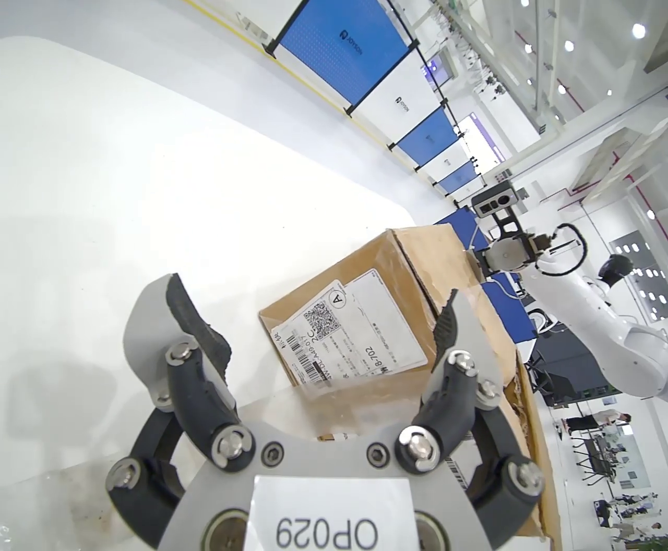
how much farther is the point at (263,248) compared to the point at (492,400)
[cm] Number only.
22.6

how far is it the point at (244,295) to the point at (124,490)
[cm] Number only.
20.3

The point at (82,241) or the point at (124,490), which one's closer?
point at (124,490)

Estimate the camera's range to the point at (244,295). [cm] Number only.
25.5

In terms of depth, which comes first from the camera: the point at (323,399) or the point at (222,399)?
point at (222,399)

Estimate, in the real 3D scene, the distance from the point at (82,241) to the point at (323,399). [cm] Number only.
23.0

